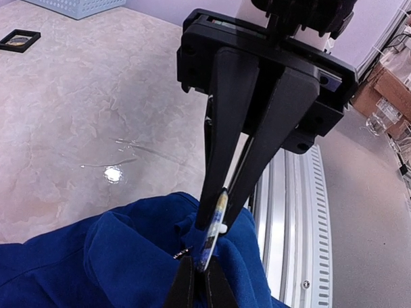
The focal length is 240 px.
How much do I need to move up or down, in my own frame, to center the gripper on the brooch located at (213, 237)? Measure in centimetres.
1.9 cm up.
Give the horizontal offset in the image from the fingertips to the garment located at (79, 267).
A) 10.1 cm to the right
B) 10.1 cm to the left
B
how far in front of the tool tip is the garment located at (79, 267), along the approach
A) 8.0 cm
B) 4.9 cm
B
